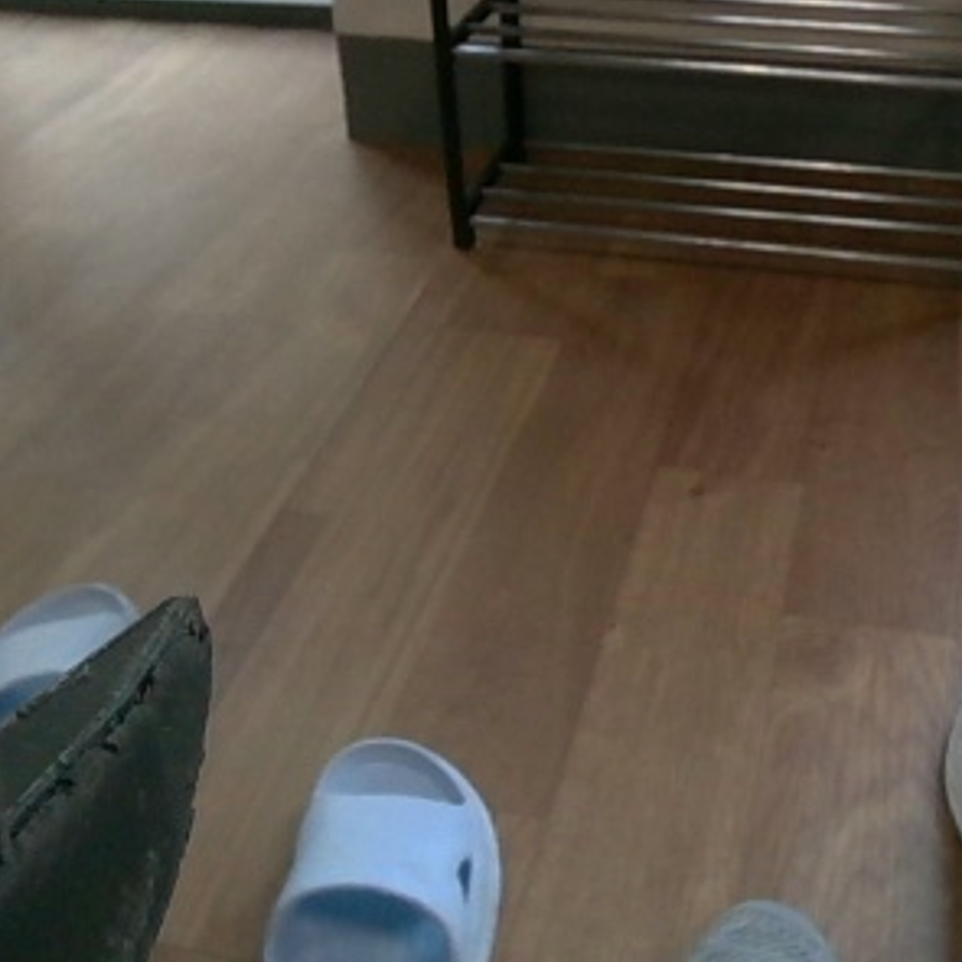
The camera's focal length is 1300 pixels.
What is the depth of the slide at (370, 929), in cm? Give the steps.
Real size ≈ 10.1 cm
Endpoints: (269, 925), (494, 934)
Size in the image = √((494 - 269)² + (934 - 925)²) = 225 px
Distance from the camera = focal length · real size / size in the image = 1300 · 10.1 / 225 = 58.4 cm
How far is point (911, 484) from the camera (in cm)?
90.2
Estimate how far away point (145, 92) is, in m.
1.504
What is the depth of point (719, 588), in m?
0.822
